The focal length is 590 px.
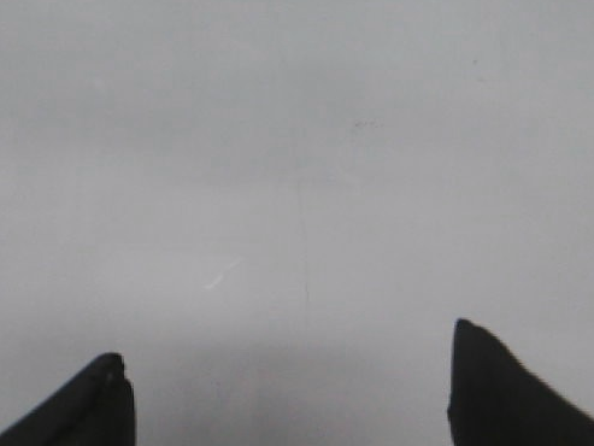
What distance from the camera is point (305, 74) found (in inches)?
10.14

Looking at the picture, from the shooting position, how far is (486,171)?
0.909 ft

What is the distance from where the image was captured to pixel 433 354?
0.33 m

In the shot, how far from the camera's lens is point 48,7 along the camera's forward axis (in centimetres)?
25.2

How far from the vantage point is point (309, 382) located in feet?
1.12

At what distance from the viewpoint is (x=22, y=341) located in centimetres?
33.4

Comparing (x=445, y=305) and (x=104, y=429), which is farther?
(x=445, y=305)

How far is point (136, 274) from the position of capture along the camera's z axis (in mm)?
310

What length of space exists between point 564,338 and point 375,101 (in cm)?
17.1

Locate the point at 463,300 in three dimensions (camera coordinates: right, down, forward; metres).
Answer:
(0.088, 0.041, 0.312)

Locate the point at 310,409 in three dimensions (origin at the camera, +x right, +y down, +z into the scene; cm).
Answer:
(0.8, 11.1, 35.1)

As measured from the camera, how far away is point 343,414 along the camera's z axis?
13.87 inches

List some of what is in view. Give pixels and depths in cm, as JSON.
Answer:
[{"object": "board", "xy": [288, 135], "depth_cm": 27.1}]

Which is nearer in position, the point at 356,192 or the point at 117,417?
the point at 117,417

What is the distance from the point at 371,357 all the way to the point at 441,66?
0.534ft

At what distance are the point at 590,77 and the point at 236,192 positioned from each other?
0.16 metres

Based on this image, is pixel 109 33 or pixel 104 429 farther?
pixel 109 33

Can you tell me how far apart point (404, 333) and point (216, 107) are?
0.517 ft
